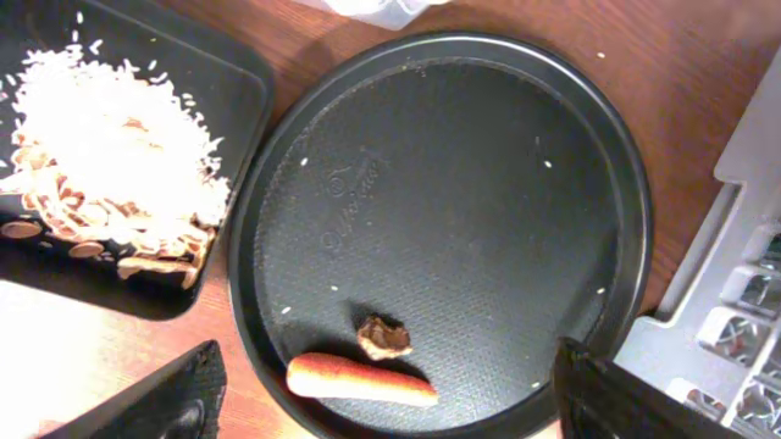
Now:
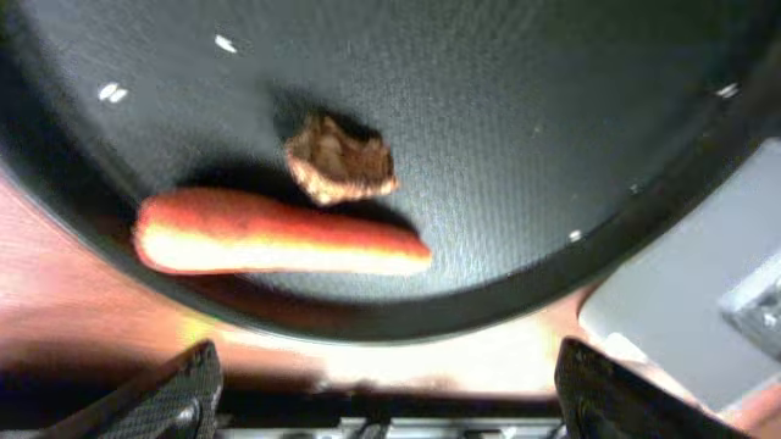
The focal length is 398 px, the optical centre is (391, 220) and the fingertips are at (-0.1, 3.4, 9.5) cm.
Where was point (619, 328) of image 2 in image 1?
out of view
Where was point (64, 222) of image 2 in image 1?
[259, 372]
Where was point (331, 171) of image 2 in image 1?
[379, 342]
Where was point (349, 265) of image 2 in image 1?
[390, 398]
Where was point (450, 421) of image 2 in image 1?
out of view
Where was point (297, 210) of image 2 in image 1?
[362, 366]
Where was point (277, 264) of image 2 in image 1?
[353, 394]
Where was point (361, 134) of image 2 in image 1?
[392, 324]
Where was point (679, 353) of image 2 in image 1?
out of view
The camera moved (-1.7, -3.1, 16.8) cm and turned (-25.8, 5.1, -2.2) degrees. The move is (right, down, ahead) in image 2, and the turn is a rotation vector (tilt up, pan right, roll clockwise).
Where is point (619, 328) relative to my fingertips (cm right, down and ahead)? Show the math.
In image 1: out of view, so can't triangulate
Estimated depth ≈ 27.9 cm
Right of the camera ≈ 16.2 cm
Down from the camera ≈ 7.6 cm
From the fingertips = (right, down, depth) − fingertips = (16.2, 7.6, 27.9) − (-0.1, 3.4, 9.5) = (16.3, 4.2, 18.4) cm
Would the fingertips close on that exact spot? no
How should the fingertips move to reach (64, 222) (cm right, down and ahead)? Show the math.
In image 1: (259, 372)
Lens distortion: small
Corrected for the turn = (259, 372) rotated by (25.8, -5.1, 2.2) degrees = (225, 182)
Disparity in x = 225 − 64 = 161 px
Pixels from centre = 225 − 391 = -166 px
Depth = (focal length × move right − pixels from centre × move ahead) / disparity = (398 × (-1.7) − (-166) × 16.8) / 161 = (-676.6 − (-2788.8)) / 161 = 2112.2 / 161 = 13.1 cm
Right of the camera = (x − centre x) × depth / focal length = (64 − 391) × 13.1 / 398 = -10.8 cm
Down from the camera = (y − centre y) × depth / focal length = (222 − 220) × 13.1 / 398 = 0.1 cm
From the fingertips = (right, down, depth) − fingertips = (-10.8, 0.1, 13.1) − (-0.1, 3.4, 9.5) = (-10.7, -3.3, 3.6) cm
Would the fingertips close on that exact spot? no
